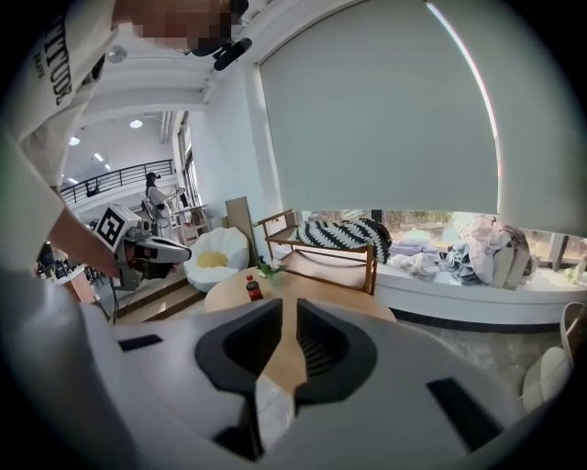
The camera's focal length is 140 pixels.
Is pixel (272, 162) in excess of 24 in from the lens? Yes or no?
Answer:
Yes
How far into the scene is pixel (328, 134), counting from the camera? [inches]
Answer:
35.0 in
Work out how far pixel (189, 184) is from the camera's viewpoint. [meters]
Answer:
4.609 m
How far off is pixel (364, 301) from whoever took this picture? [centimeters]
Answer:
53.8 cm
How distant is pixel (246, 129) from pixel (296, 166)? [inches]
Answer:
26.0 in
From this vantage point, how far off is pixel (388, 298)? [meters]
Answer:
0.787 m
